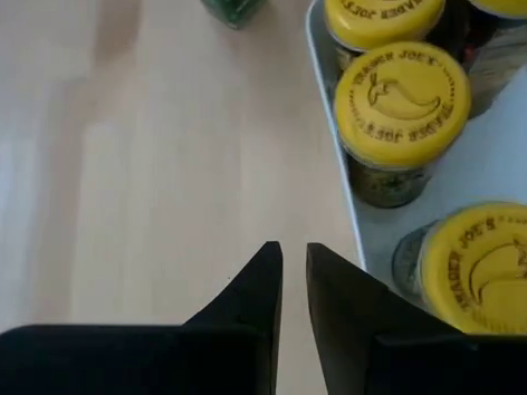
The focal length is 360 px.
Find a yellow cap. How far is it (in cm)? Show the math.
Pixel: (402, 94)
Edges: (334, 104), (469, 104)
Size in pixels = 469 - 334 = 135 px
Real size: about 4.8 cm
Distance from the camera = focal length * real size / size in pixels = 360 * 4.8 / 135 = 12.8 cm
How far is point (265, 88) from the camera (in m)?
0.277
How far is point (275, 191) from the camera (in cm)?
25.8
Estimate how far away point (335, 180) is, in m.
0.250
